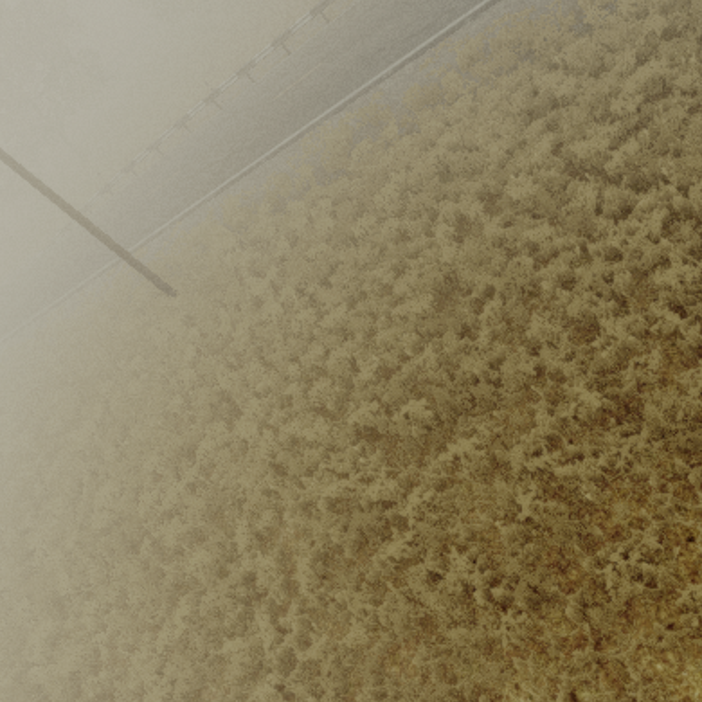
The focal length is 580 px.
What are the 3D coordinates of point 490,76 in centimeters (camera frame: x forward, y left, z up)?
(1465, -320, 653)

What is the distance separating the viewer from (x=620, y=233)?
31.4 feet

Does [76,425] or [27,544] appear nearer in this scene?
[27,544]

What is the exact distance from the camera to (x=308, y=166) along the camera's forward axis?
53.6ft

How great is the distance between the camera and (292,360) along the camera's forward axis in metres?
12.8

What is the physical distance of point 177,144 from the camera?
2742cm

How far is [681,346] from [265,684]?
7.26m

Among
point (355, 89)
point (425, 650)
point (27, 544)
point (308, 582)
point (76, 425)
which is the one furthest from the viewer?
point (355, 89)

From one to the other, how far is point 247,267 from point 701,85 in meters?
10.5

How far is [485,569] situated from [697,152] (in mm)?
6755

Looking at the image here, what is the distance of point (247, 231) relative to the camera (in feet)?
56.6

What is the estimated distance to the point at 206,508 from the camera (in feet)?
36.7

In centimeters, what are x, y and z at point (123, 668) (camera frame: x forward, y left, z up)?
(1020, 434, -603)

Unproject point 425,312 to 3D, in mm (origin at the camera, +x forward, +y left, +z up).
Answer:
(11288, -1335, 714)

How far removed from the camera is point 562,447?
27.2 ft

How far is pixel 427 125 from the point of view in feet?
47.8

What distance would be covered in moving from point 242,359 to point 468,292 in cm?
547

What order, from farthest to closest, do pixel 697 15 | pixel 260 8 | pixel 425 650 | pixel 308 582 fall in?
pixel 260 8 → pixel 697 15 → pixel 308 582 → pixel 425 650

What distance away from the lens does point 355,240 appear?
557 inches

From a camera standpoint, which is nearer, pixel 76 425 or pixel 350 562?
pixel 350 562

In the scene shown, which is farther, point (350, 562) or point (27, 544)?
point (27, 544)

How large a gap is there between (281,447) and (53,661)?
6856 millimetres

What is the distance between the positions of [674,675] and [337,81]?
18.4 meters
